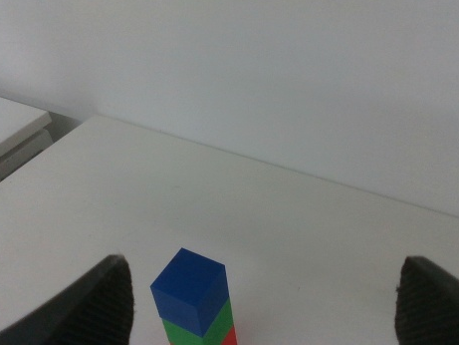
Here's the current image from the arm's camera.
Looking through the camera, the blue cube seen at (189, 287) is about 15 inches away.
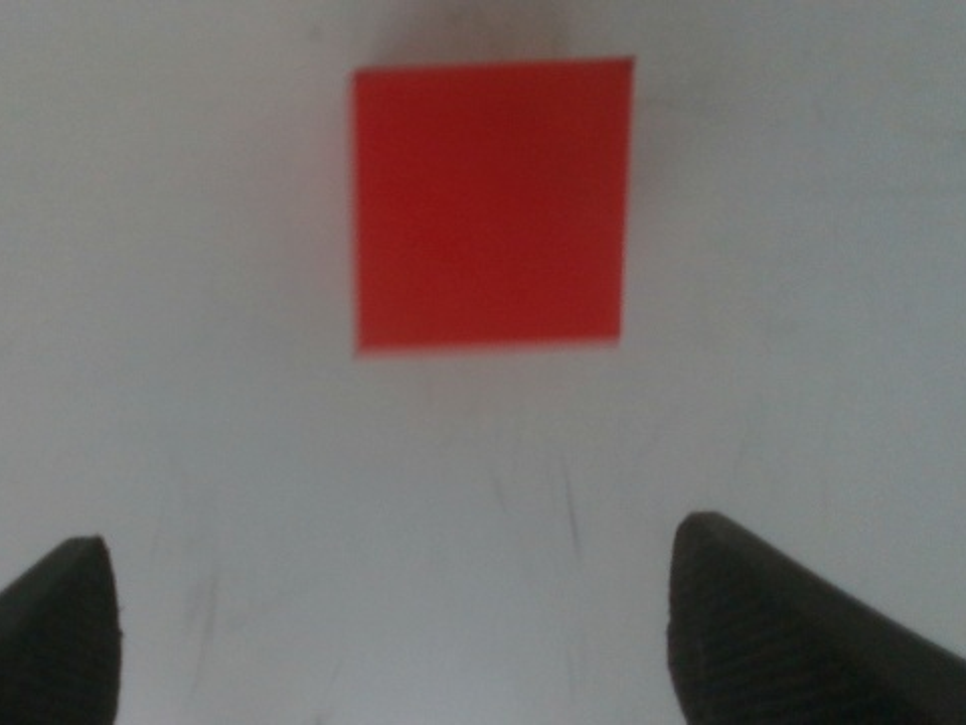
Looking through the camera, the cube seen at (494, 202) is about 7 inches away.
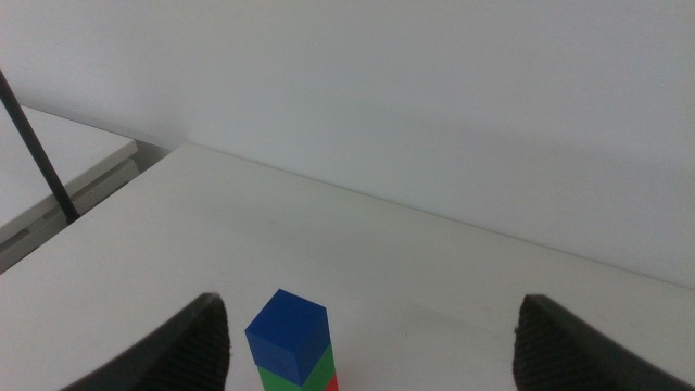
Looking through the camera, the blue cube seen at (285, 328) is about 15 inches away.
